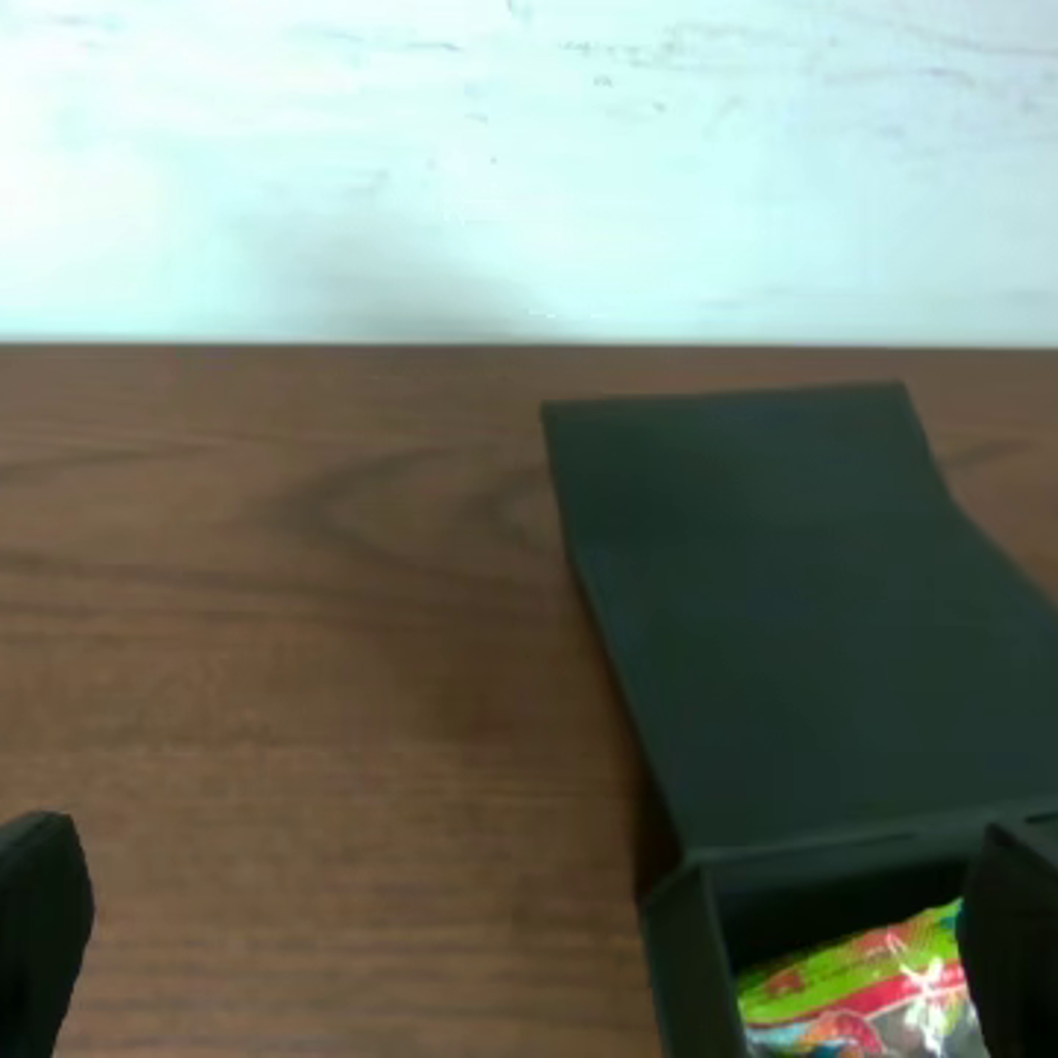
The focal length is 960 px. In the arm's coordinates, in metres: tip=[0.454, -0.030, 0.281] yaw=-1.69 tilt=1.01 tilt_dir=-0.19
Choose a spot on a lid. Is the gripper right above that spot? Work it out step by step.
Lid: pixel (868, 689)
Spot straight below the gripper: (426, 1044)
Offset right in the picture ~ 0.160 m
Offset up in the picture ~ 0.119 m
Picture right, in the arm's axes = (cos(yaw), sin(yaw)) = (cos(-1.69), sin(-1.69)) = (-0.119, -0.993)
Picture up, in the arm's axes = (-sin(yaw), cos(yaw)) = (0.993, -0.119)
Move = offset right * picture right + offset up * picture up = 0.160 * (-0.119, -0.993) + 0.119 * (0.993, -0.119) = (0.099, -0.173) m
Target = tip + move = (0.454, -0.030) + (0.099, -0.173) = (0.553, -0.203) m
Length of the move = sqrt(0.099**2 + (-0.173)**2) = 0.199 m
Lined up (within 0.02 m)? 0.199 >= 0.02, so no
